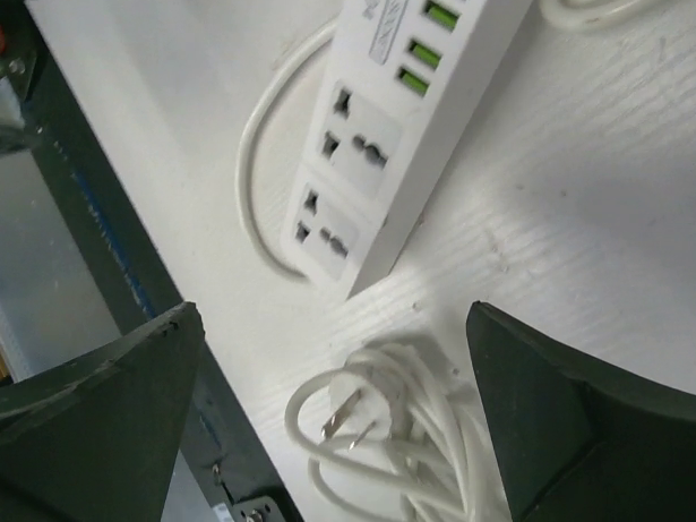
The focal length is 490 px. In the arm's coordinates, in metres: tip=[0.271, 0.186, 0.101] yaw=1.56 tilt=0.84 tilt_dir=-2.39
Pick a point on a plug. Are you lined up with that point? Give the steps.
Plug: at (368, 391)
Going straight down, the gripper lands at: (460, 246)
Gap right in the image: about -0.014 m
Gap up in the image: about -0.055 m
Image right, in the arm's axes = (cos(yaw), sin(yaw)) = (cos(1.56), sin(1.56)) = (0.011, 1.000)
Image up, in the arm's axes = (-sin(yaw), cos(yaw)) = (-1.000, 0.011)
Move = gap right * image right + gap up * image up = -0.014 * (0.011, 1.000) + (-0.055) * (-1.000, 0.011) = (0.055, -0.015) m
New position = tip + move = (0.271, 0.186) + (0.055, -0.015) = (0.326, 0.171) m
Length of the move = sqrt(0.055^2 + (-0.015)^2) = 0.057 m
Lined up (within 0.02 m)? 0.057 >= 0.02, so no
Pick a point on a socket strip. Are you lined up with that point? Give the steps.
Socket strip: at (424, 28)
Going straight down, the gripper lands at: (460, 246)
Gap right in the image: about 0.006 m, ignoring height (the point only appears left of the landing spot because of the viewpoint)
Gap up in the image: about 0.082 m
Image right, in the arm's axes = (cos(yaw), sin(yaw)) = (cos(1.56), sin(1.56)) = (0.011, 1.000)
Image up, in the arm's axes = (-sin(yaw), cos(yaw)) = (-1.000, 0.011)
Move = gap right * image right + gap up * image up = 0.006 * (0.011, 1.000) + 0.082 * (-1.000, 0.011) = (-0.082, 0.007) m
New position = tip + move = (0.271, 0.186) + (-0.082, 0.007) = (0.189, 0.193) m
Length of the move = sqrt((-0.082)^2 + 0.007^2) = 0.082 m
Lined up (within 0.02 m)? 0.082 >= 0.02, so no
